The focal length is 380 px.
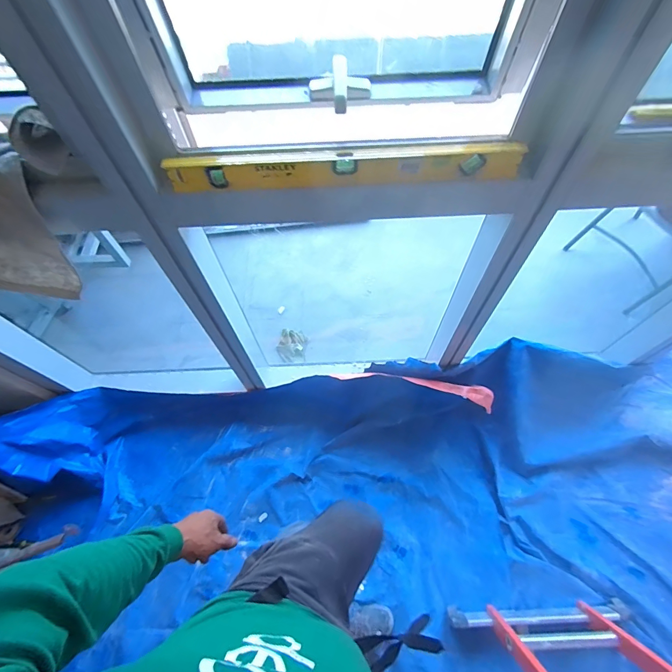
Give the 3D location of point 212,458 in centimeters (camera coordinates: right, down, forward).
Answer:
(-47.2, 47.0, 145.8)

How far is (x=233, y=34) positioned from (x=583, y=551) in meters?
2.447

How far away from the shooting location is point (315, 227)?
2041mm

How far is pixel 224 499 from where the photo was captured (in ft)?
4.625

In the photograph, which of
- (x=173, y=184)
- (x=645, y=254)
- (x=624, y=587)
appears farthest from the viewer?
(x=645, y=254)

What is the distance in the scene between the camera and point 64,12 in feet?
1.439

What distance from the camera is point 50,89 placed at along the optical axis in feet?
1.703

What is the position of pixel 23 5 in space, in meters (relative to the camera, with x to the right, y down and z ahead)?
(-0.348, -0.369, 0.435)

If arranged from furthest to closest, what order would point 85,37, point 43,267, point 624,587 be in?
point 624,587 > point 43,267 > point 85,37

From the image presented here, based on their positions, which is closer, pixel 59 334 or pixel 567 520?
pixel 567 520

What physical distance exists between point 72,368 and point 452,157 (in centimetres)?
147.7

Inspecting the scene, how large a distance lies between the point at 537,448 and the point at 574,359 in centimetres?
36.1

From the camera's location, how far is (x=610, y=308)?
1848mm

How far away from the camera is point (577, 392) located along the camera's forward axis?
4.565 feet

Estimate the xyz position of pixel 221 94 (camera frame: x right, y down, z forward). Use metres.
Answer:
(-0.218, -0.460, 0.735)

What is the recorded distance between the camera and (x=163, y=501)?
4.561ft

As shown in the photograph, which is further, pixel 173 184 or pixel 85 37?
pixel 173 184

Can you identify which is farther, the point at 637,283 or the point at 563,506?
the point at 637,283

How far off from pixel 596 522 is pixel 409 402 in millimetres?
802

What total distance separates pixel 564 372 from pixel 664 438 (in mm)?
441

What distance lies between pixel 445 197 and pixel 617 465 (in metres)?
1.355

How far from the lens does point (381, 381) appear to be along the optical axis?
141.5 cm

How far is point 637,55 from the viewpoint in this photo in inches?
19.54
